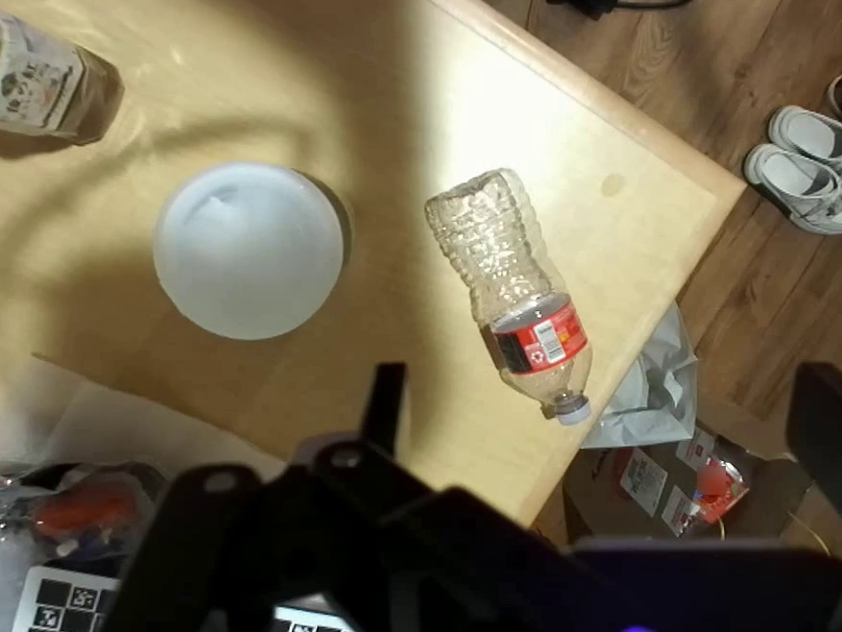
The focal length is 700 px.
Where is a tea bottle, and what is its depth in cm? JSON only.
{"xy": [36, 82], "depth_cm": 37.4}
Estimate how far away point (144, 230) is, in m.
0.522
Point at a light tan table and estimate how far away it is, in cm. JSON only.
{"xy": [642, 192], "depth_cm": 56.5}
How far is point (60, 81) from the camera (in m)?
0.401
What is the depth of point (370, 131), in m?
0.529
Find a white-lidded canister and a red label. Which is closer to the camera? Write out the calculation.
White-lidded canister: at (248, 251), depth ~ 32.6 cm
Red label: at (540, 335), depth ~ 52.1 cm
Depths: 32.6 < 52.1
Answer: white-lidded canister
